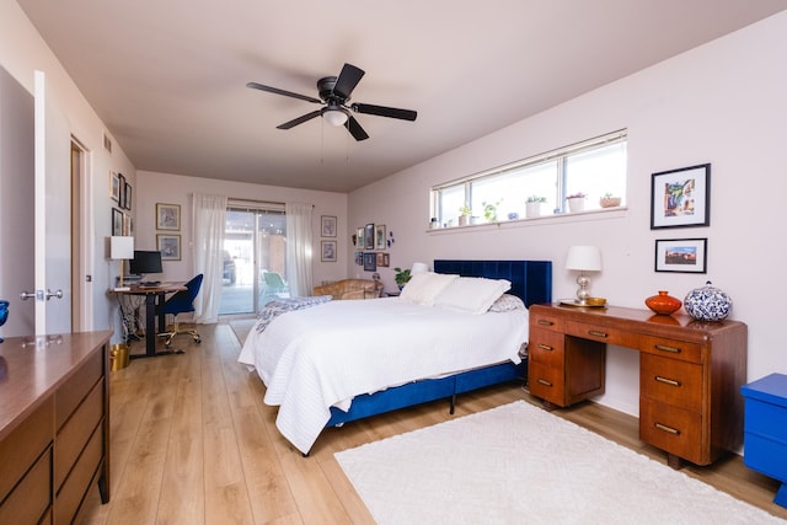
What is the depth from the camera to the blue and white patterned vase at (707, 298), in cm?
209.6
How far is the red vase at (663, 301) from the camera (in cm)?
232.6
